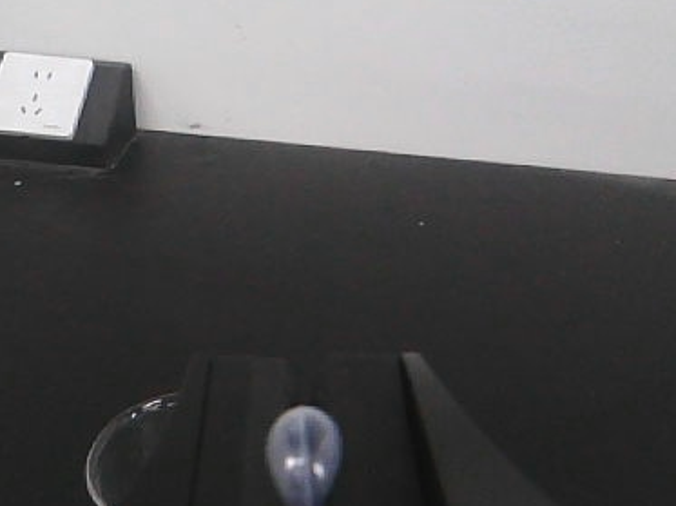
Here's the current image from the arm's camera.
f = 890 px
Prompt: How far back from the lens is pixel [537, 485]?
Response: 501 mm

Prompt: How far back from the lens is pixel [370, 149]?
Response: 841 mm

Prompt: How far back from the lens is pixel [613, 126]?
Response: 804 mm

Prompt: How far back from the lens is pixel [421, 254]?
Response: 691 mm

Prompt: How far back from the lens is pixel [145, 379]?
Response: 549 mm

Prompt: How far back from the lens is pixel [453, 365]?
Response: 580 mm

